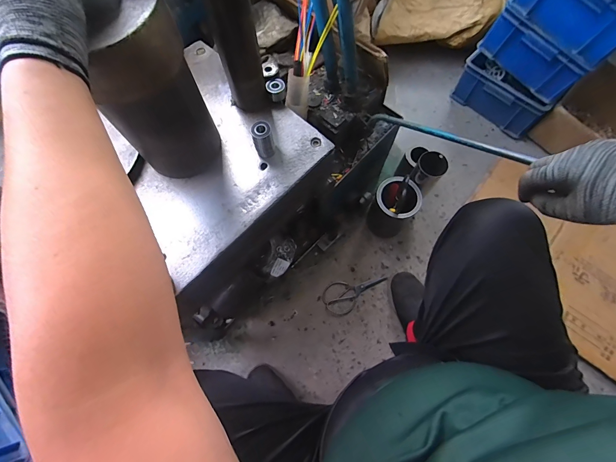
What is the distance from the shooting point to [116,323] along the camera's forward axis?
0.590 ft

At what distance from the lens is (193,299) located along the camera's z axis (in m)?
0.77

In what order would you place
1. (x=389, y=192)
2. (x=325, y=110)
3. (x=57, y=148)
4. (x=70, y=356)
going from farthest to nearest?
(x=389, y=192)
(x=325, y=110)
(x=57, y=148)
(x=70, y=356)

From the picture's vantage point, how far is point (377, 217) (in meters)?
0.96

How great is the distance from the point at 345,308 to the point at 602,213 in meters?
0.66

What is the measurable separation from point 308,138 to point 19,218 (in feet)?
1.44

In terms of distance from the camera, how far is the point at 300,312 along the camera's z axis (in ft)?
2.90

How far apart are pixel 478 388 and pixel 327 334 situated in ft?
1.80

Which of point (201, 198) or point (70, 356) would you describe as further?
point (201, 198)

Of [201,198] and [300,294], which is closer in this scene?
[201,198]

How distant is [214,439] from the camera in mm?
196

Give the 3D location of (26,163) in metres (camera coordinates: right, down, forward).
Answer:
(-0.183, -0.044, 0.199)

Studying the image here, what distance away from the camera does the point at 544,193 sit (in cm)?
37.2

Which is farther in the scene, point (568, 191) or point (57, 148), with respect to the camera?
point (568, 191)

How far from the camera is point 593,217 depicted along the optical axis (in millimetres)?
323

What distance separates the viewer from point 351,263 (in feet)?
3.09

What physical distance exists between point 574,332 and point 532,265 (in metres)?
0.63

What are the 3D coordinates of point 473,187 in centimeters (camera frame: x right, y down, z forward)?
(55.0, -14.4, 101.6)

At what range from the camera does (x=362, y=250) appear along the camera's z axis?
3.130 feet

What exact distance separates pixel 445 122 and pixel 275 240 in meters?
0.83

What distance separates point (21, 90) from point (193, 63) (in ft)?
1.54

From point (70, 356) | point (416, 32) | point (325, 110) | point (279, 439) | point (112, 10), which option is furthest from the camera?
point (416, 32)

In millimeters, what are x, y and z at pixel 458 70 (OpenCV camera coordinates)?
(570, -609, 1159)
